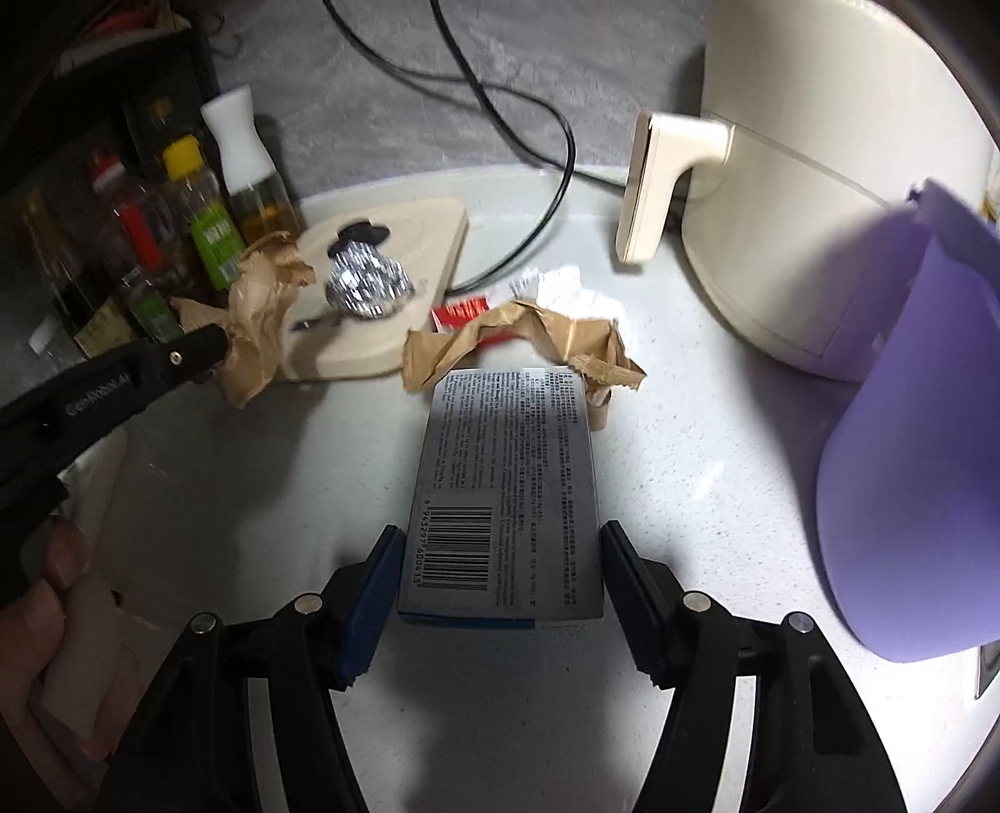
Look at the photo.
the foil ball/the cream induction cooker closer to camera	The foil ball.
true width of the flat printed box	62mm.
